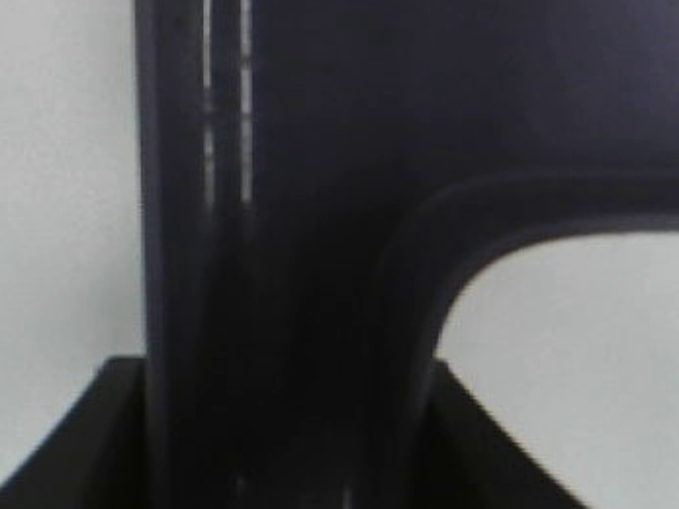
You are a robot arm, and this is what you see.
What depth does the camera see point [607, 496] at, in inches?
I'd say 8.4 inches.
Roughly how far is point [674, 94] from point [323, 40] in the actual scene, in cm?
I get 4.1 centimeters.
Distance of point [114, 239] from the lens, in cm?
Its depth is about 19.2 centimeters.
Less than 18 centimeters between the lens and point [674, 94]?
Yes
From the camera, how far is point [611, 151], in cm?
Its depth is about 11.4 centimeters.
